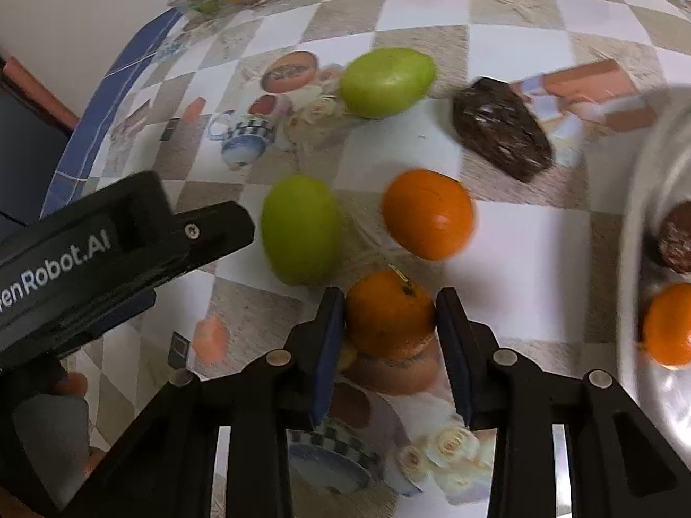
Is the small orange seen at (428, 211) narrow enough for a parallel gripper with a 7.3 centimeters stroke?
yes
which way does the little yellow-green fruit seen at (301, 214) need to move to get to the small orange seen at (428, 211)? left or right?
right
